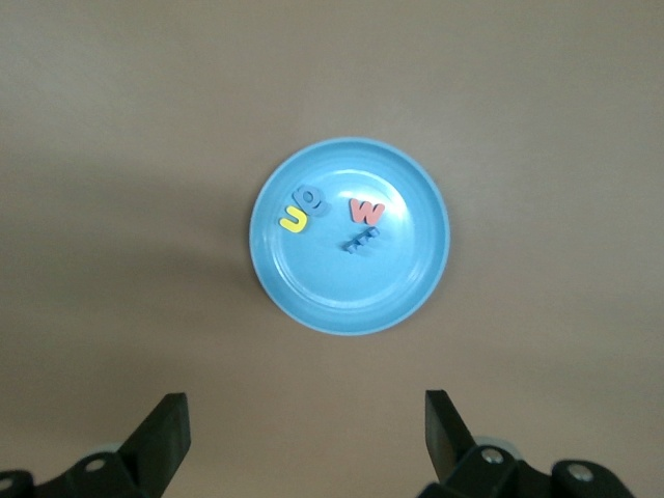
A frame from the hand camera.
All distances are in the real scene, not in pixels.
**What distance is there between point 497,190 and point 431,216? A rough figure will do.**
about 0.08 metres

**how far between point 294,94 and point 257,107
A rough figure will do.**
about 0.04 metres

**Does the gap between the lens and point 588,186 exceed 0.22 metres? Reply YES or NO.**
YES

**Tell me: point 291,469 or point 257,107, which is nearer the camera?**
point 257,107

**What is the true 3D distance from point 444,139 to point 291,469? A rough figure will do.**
about 0.41 metres

